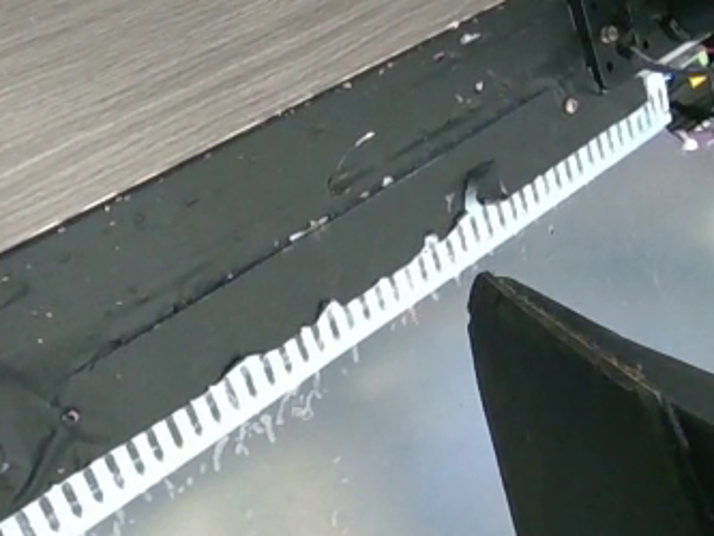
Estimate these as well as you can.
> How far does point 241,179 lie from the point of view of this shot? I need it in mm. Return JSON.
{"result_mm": 397}
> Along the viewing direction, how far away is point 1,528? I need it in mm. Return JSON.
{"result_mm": 345}
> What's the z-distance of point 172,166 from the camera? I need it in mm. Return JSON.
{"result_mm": 375}
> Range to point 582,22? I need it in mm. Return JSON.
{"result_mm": 529}
